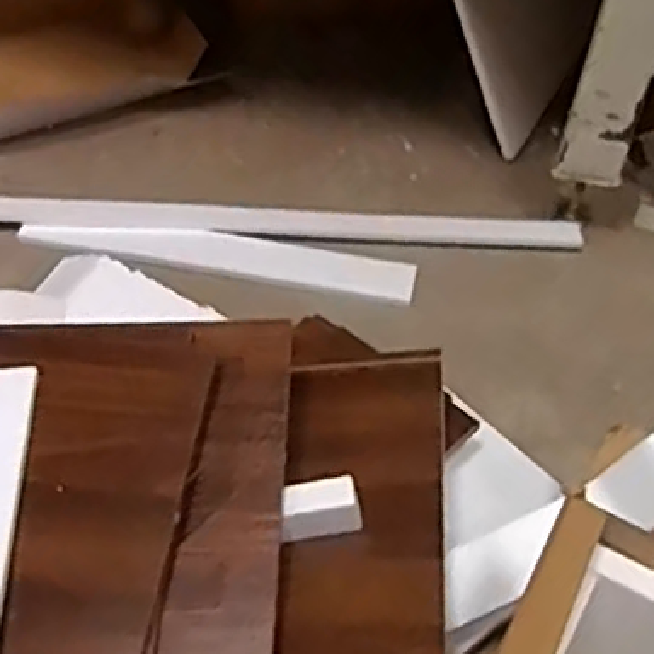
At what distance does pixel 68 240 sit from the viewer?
130.6cm

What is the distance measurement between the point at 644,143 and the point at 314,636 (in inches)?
38.09

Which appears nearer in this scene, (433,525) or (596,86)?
(433,525)

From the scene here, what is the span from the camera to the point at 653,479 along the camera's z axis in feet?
2.92

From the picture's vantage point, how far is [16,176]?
4.728ft

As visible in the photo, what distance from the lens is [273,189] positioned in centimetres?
144.0

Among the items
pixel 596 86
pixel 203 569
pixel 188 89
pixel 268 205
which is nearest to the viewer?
pixel 203 569

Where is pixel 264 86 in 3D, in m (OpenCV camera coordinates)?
(-0.104, -0.404, 1.588)

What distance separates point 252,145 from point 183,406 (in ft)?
2.40

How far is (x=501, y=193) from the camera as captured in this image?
4.708ft

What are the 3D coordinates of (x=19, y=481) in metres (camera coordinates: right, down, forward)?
(-0.264, 0.132, 0.817)

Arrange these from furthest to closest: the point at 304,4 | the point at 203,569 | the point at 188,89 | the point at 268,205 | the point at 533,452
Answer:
the point at 304,4, the point at 188,89, the point at 268,205, the point at 533,452, the point at 203,569

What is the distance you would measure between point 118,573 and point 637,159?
1040 mm

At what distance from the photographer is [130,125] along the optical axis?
152.5cm

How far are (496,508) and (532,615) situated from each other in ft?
1.12

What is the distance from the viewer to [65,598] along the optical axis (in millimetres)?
760

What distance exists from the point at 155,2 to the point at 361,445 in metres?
1.00

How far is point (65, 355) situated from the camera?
0.92 meters

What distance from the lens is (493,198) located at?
4.686ft

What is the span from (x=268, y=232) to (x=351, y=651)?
2.303ft

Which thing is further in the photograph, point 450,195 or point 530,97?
point 530,97

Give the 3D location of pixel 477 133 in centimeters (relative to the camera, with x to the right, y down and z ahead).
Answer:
(24.2, -31.2, 154.2)

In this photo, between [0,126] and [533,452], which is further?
[0,126]
